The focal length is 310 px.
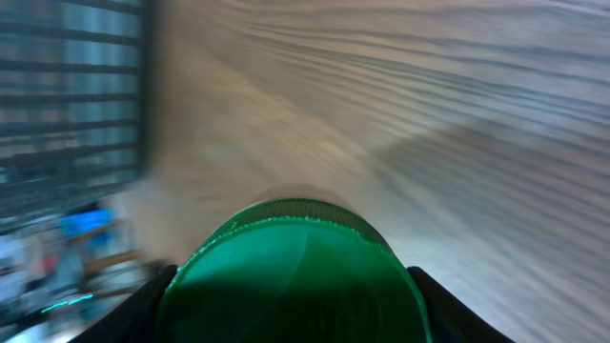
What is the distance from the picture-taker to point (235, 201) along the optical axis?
361mm

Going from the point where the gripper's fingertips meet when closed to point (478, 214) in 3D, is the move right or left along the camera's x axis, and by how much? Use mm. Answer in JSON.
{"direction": "right", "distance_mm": 110}

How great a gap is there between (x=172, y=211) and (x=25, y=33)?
277 millimetres

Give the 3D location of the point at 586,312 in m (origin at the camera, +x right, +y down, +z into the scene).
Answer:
(0.151, 0.076, 0.163)

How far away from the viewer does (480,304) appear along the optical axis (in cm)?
19.8

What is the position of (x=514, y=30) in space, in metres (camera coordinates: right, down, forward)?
(0.114, -0.075, 0.164)

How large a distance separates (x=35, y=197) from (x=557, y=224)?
0.521 m

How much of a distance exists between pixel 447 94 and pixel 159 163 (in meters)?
0.430

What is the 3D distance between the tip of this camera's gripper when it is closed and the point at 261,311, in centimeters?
2.4

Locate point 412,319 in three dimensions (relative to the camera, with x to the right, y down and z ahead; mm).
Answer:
(26, 35, 72)

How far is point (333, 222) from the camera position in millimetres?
71

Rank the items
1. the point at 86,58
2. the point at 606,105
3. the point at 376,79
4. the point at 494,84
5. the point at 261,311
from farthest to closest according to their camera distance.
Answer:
the point at 86,58
the point at 376,79
the point at 494,84
the point at 606,105
the point at 261,311

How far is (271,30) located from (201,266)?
258 mm

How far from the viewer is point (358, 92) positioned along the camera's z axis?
0.763ft

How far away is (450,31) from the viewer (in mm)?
185

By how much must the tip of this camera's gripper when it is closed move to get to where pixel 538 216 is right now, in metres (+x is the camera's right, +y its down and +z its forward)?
(0.132, -0.009, 0.075)

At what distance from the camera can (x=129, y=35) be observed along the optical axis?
1.244ft

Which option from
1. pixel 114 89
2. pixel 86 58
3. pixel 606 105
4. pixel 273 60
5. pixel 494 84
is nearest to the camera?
pixel 606 105

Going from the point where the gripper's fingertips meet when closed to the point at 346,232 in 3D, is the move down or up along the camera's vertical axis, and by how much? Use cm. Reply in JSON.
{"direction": "up", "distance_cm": 2.1}

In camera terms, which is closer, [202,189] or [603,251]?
[603,251]

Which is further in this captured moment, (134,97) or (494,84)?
(134,97)

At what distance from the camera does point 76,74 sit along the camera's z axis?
353 millimetres

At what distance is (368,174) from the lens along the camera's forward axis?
239 mm

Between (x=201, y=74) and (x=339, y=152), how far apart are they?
213 mm

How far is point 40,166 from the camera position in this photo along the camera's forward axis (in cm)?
37.1

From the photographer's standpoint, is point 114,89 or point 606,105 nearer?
point 606,105

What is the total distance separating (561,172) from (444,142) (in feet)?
0.201
